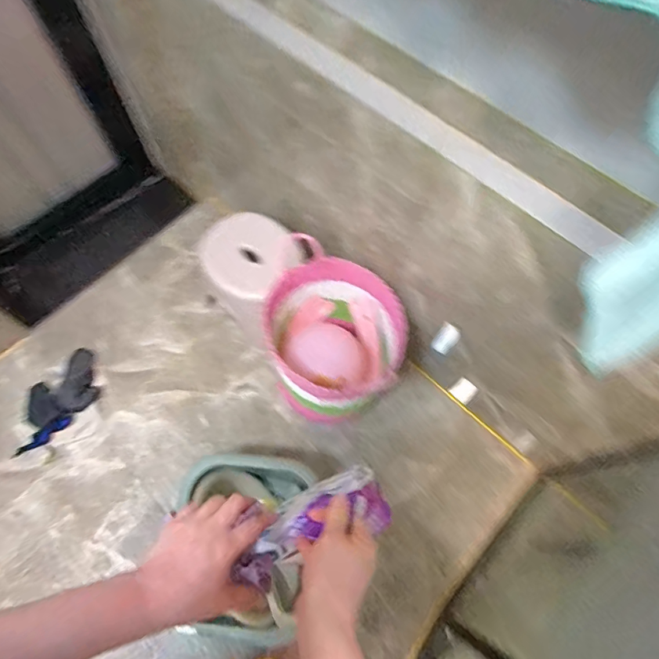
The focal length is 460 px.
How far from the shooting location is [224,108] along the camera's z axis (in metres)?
1.318

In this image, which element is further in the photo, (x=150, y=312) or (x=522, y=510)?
(x=150, y=312)

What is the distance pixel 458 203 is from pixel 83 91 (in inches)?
44.03

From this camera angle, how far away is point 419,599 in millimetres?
1196

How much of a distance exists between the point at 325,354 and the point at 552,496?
717 millimetres

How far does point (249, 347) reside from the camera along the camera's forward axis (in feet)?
4.649

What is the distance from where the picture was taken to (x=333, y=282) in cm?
122.9

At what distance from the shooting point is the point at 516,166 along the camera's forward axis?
2.317 ft

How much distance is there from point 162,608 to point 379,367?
3.219 feet

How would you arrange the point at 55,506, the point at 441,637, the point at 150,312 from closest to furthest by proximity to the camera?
1. the point at 441,637
2. the point at 55,506
3. the point at 150,312

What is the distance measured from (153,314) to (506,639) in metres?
1.323

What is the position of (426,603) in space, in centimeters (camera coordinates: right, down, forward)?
(25.2, 71.2, 118.3)

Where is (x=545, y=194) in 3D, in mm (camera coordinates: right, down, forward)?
(336, -210, 708)

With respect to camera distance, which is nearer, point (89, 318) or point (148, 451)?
point (148, 451)

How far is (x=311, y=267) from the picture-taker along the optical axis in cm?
119.9

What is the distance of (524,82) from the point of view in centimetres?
61.0

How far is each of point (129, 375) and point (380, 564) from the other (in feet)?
3.034

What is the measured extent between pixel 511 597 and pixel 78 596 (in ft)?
3.457

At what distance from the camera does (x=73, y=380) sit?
1.389 metres

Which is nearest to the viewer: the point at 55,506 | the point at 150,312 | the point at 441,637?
the point at 441,637

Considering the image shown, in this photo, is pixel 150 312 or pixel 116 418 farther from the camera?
pixel 150 312

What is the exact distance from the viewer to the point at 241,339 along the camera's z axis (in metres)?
1.433

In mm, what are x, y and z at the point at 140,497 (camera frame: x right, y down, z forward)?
(-532, 473, 1282)
